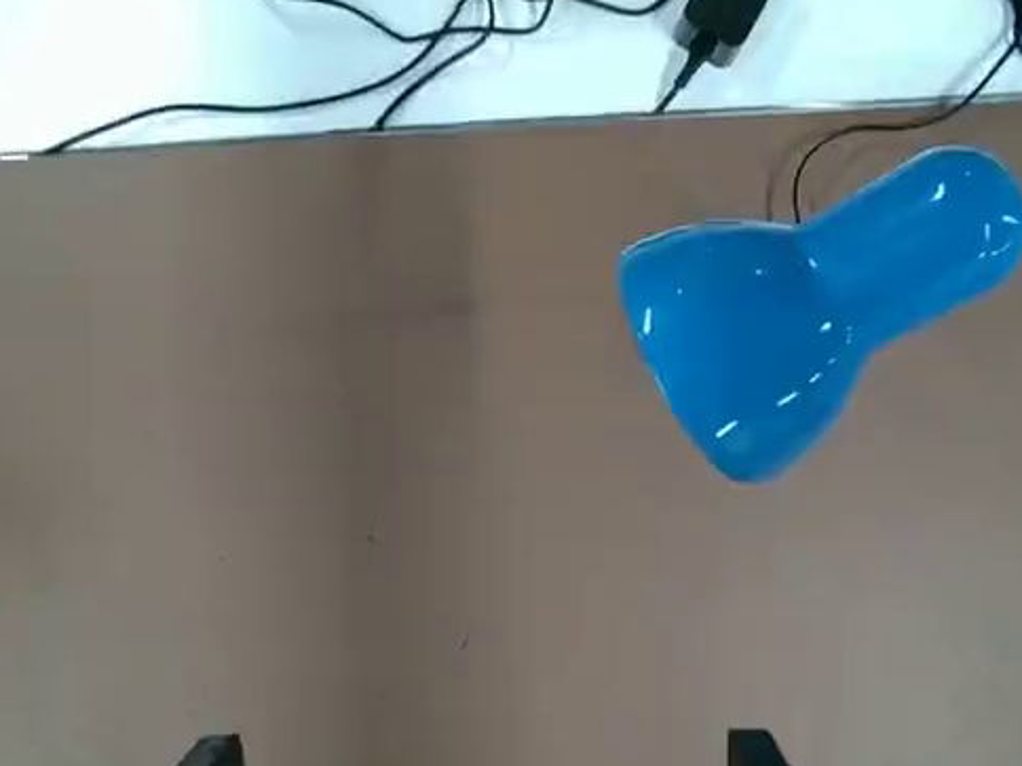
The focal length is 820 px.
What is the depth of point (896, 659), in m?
0.590
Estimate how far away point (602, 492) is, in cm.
59.0
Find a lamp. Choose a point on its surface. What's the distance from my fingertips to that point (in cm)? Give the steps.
Where the fingertips would meet: pixel (494, 737), depth ≈ 15.6 cm
Lamp: pixel (759, 319), depth ≈ 28.7 cm
Ahead = object depth - fingertip depth = 28.7 - 15.6 = 13.1 cm
Right of the fingertips ≈ 8.6 cm
Down from the fingertips ≈ -10.1 cm
Distance = √(ahead² + right² + down²) = √(13.1² + 8.6² + (-10.1)²) = 18.6 cm
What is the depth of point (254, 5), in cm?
61.3
